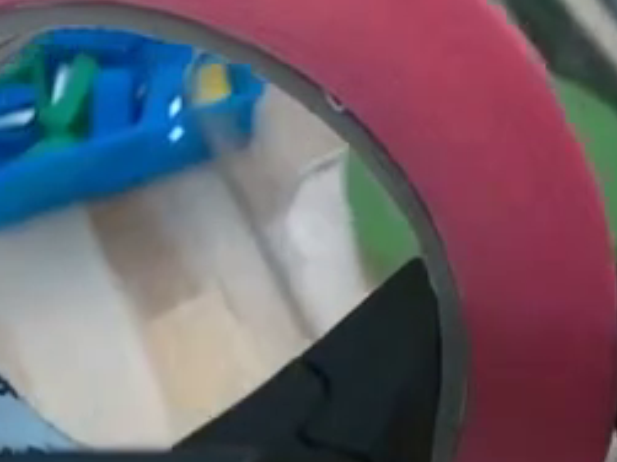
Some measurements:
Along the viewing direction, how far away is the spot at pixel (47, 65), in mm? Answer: Measured from the camera, the spot at pixel (47, 65) is 386 millimeters away.
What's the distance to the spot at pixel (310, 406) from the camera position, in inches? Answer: The spot at pixel (310, 406) appears at a camera distance of 3 inches.
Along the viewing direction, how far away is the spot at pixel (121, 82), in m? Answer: In this image, the depth of the spot at pixel (121, 82) is roughly 0.38 meters.
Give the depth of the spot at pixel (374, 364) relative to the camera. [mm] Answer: The depth of the spot at pixel (374, 364) is 74 millimeters.
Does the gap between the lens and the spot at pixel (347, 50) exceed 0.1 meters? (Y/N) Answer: N
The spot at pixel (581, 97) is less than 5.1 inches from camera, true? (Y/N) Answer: N
